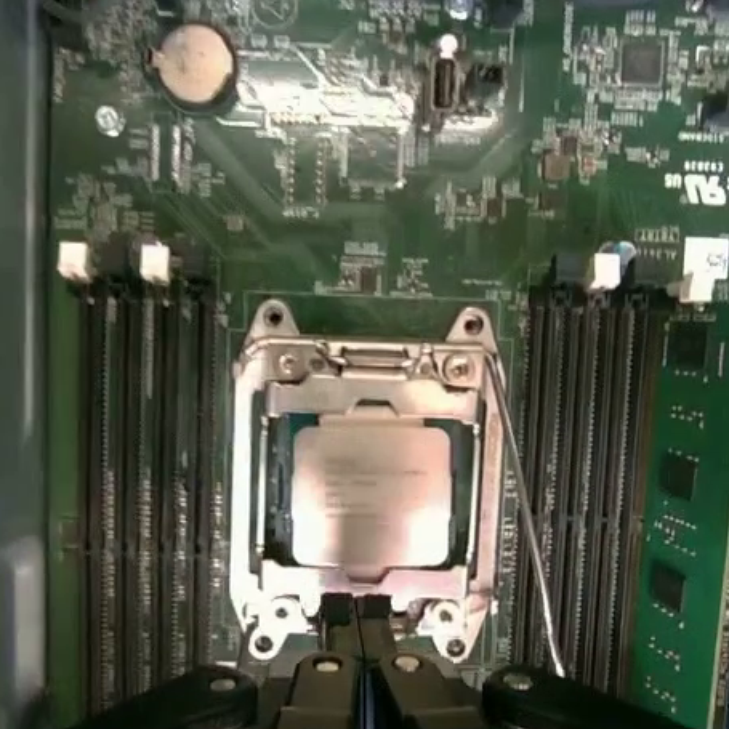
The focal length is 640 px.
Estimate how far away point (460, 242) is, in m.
0.18
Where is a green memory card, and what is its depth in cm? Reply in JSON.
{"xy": [694, 527], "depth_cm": 15.9}
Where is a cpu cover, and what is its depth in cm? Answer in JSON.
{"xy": [366, 396], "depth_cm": 17.2}
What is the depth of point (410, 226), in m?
0.18
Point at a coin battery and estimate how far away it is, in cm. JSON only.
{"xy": [194, 64], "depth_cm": 16.7}
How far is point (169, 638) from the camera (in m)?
0.18
